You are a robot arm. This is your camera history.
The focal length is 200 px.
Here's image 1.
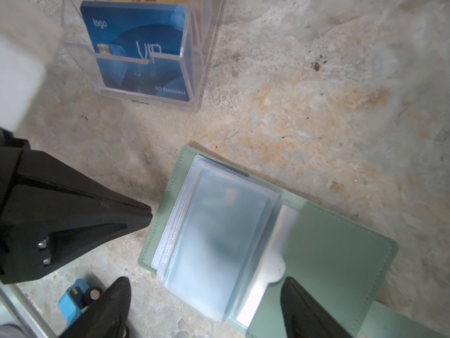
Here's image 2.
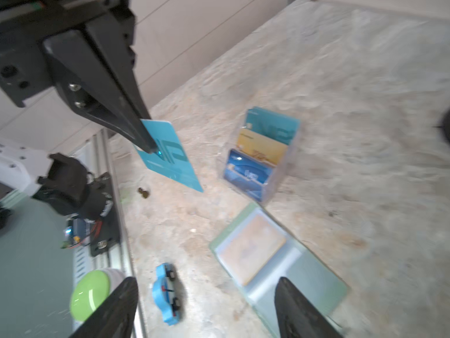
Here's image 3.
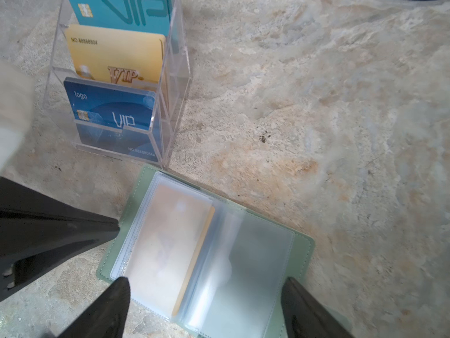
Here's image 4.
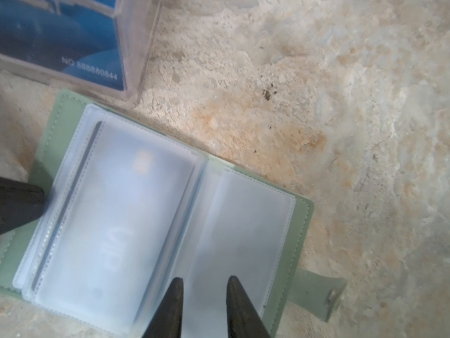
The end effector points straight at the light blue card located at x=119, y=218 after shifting 4.1 cm to the left and 2.3 cm up.
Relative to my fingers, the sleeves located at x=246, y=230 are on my right.
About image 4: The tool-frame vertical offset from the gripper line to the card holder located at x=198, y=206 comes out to 2.4 cm up.
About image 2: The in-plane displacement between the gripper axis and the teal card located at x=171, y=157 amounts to 2.1 cm to the left and 3.4 cm up.
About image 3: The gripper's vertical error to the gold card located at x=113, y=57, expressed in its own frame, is 9.7 cm up.
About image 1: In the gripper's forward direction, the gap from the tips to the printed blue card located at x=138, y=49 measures 11.0 cm.
